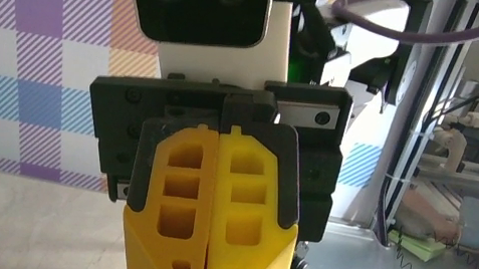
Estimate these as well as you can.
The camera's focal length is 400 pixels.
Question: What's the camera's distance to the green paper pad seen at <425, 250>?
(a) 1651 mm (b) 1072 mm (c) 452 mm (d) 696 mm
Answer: (d)

